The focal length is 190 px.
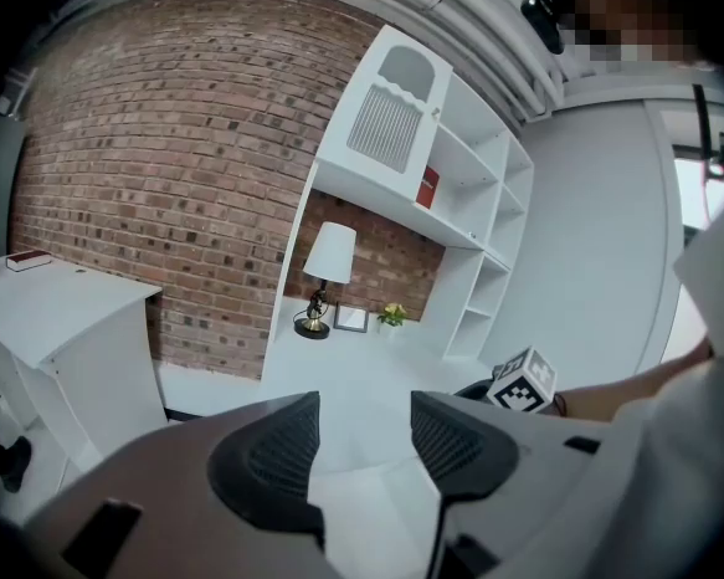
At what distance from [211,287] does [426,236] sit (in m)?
0.983

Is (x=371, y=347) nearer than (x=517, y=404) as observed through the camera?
No

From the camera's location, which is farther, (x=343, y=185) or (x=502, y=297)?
(x=502, y=297)

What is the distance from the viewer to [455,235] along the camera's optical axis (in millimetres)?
679

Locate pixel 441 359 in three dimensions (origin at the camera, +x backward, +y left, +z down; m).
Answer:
(-0.759, -0.352, 0.309)

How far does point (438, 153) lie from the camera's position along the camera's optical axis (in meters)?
0.651

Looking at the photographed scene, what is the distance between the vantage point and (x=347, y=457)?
235 mm

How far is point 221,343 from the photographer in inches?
28.40

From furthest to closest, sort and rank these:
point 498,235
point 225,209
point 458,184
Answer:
point 498,235
point 458,184
point 225,209

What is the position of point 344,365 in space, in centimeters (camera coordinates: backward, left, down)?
(-51.3, 5.1, 22.0)

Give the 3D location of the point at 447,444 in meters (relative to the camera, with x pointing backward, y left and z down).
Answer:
(-0.058, -0.035, 0.062)

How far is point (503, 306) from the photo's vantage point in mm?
882

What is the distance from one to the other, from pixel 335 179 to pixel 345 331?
566mm

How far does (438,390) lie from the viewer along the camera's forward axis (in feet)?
1.666

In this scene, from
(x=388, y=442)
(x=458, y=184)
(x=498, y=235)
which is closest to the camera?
(x=388, y=442)

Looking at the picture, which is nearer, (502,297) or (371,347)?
(371,347)

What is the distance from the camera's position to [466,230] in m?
0.786

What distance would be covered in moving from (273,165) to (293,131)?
17.2 cm

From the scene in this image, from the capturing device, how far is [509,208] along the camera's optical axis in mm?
805

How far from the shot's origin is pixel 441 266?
0.913 meters

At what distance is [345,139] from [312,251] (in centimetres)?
33.3

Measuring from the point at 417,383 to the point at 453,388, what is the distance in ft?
0.470

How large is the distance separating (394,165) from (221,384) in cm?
116.5
